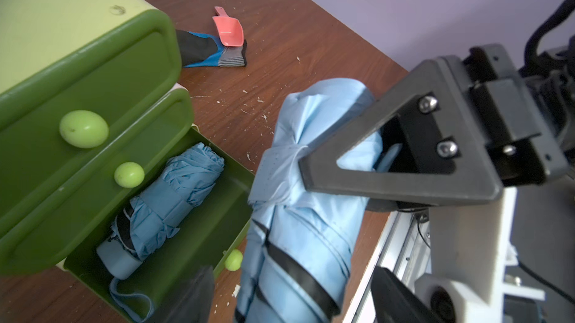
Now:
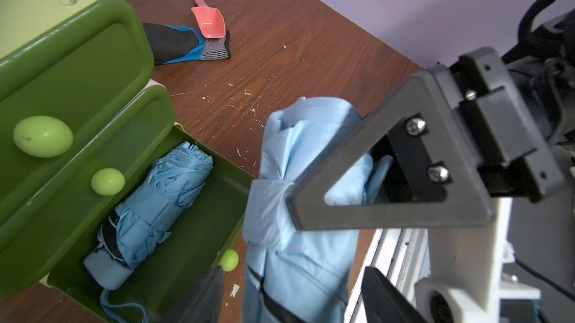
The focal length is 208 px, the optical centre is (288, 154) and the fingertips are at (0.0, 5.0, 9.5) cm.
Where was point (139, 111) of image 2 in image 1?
[163, 111]
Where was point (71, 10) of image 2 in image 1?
[119, 19]
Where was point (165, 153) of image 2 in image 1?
[179, 152]
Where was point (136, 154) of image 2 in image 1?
[155, 150]
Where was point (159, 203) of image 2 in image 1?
[172, 199]
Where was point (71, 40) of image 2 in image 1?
[117, 45]
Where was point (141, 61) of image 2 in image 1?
[171, 66]
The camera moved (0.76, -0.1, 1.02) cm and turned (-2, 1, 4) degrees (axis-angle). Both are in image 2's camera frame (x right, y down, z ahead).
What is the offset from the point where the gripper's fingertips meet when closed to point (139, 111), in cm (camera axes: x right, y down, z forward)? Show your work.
Match in image 1: (163, 111)
Lens distortion: small
Corrected for the turn = (163, 111) rotated by (2, -1, -4) degrees = (154, 112)
Disparity in x = 154 - 139 = 15 px
Pixels from centre = 154 - 288 = -134 px
Depth = (focal length × move right - pixels from centre × move ahead) / disparity = (208 × 0.76 - (-134) × 1.02) / 15 = (158.08 - (-136.68)) / 15 = 294.76 / 15 = 19.7 cm
Right of the camera ≈ -14.1 cm
Down from the camera ≈ -3.9 cm
Offset = (right, down, depth) - fingertips = (-14.1, -3.9, 19.7) - (0.0, 5.0, 9.5) = (-14.1, -8.9, 10.2) cm
Between the fingers? no
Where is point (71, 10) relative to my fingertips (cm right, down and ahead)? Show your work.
Match in image 1: (119, 19)
Lens distortion: small
Corrected for the turn = (119, 19) rotated by (2, -1, -4) degrees = (99, 19)
Disparity in x = 99 - 71 = 28 px
Pixels from centre = 99 - 288 = -189 px
Depth = (focal length × move right - pixels from centre × move ahead) / disparity = (208 × 0.76 - (-189) × 1.02) / 28 = (158.08 - (-192.78)) / 28 = 350.86 / 28 = 12.5 cm
Right of the camera ≈ -13.0 cm
Down from the camera ≈ -8.1 cm
Offset = (right, down, depth) - fingertips = (-13.0, -8.1, 12.5) - (0.0, 5.0, 9.5) = (-13.0, -13.1, 3.0) cm
Between the fingers? no
